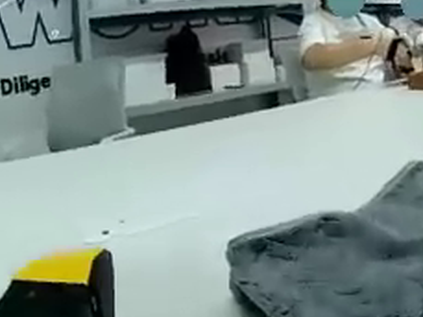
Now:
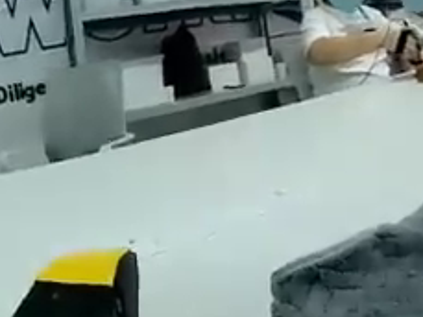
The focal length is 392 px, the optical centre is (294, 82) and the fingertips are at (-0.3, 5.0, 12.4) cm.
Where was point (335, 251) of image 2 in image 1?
[283, 227]
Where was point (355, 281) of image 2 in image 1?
[297, 254]
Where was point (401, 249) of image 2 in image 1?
[341, 231]
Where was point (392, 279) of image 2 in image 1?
[329, 254]
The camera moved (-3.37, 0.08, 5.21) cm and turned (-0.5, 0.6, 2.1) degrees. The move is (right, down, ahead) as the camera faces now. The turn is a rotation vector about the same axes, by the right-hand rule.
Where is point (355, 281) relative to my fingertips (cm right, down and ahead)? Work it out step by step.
Same point in image 1: (297, 254)
Lens distortion: too large to triangulate
Estimated depth ≈ 21.5 cm
Right of the camera ≈ 3.7 cm
Down from the camera ≈ 12.2 cm
From the fingertips = (right, down, depth) − fingertips = (3.7, 12.2, 21.5) − (-0.3, 5.0, 12.4) = (4.0, 7.2, 9.1) cm
Between the fingers? no
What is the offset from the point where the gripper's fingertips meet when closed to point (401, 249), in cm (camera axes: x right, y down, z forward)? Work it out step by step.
Same point in image 1: (341, 231)
Lens distortion: too large to triangulate
Estimated depth ≈ 23.7 cm
Right of the camera ≈ 7.1 cm
Down from the camera ≈ 11.2 cm
From the fingertips = (right, down, depth) − fingertips = (7.1, 11.2, 23.7) − (-0.3, 5.0, 12.4) = (7.4, 6.2, 11.3) cm
Between the fingers? no
